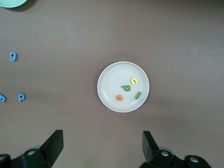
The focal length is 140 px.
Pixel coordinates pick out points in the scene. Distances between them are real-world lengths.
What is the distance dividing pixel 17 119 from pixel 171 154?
676mm

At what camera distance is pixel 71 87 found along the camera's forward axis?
55.0 centimetres

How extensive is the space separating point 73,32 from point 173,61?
395 millimetres

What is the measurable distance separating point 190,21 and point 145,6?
173 millimetres

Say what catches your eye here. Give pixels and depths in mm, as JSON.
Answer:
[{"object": "beige plate", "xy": [108, 96], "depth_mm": 543}]

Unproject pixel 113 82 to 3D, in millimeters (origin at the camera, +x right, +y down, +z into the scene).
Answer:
(1, -6, 534)

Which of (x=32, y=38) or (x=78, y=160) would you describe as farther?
(x=78, y=160)

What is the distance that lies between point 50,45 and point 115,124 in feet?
1.35

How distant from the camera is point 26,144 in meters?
0.61

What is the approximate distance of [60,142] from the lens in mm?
145

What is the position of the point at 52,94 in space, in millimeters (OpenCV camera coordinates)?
(-248, 39, 559)

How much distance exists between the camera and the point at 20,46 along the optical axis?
52.9cm

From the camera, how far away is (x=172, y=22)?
0.49 meters

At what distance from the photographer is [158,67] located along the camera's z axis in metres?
0.52

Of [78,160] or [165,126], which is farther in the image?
[78,160]

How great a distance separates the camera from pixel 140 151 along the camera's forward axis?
0.59 meters

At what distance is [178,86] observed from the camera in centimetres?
53.3

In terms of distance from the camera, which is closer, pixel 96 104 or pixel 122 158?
pixel 96 104
